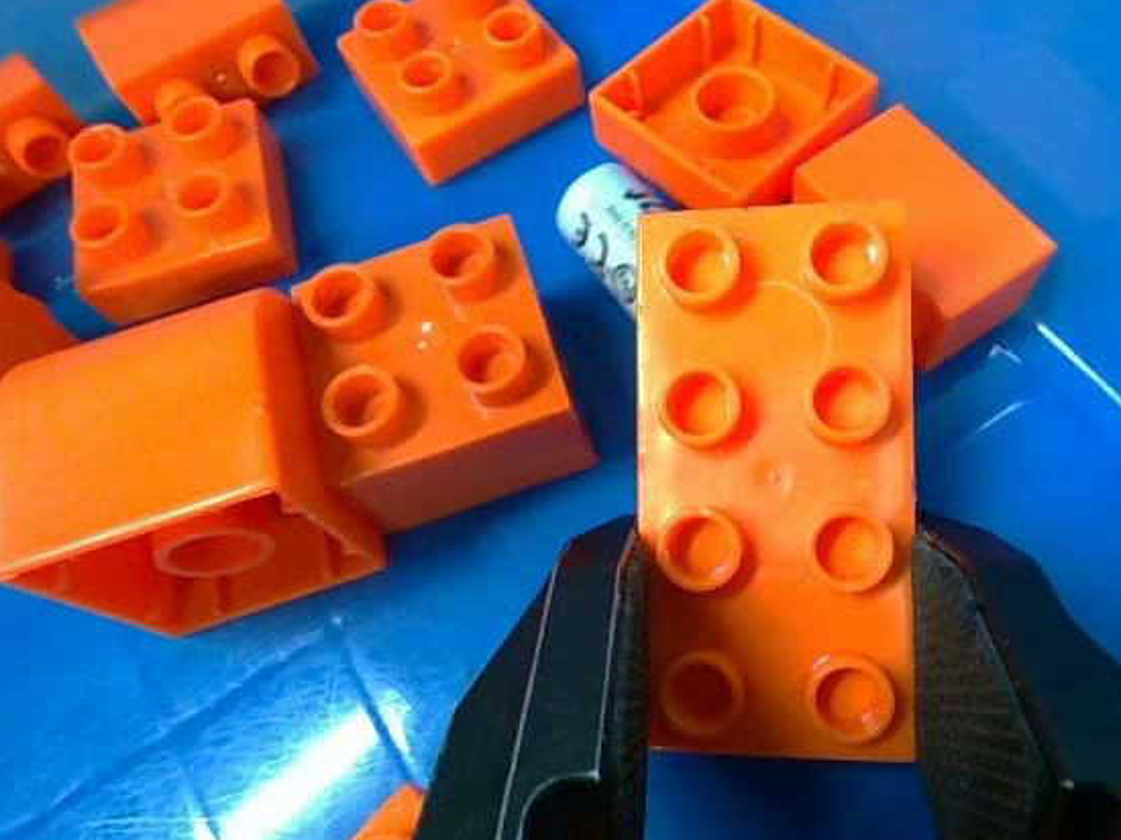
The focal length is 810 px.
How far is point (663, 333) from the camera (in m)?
0.092
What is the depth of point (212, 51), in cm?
13.8
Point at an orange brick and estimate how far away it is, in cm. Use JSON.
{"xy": [777, 506], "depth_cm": 8.8}
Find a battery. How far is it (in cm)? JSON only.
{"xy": [602, 227], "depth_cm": 12.1}
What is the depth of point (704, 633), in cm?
8.7
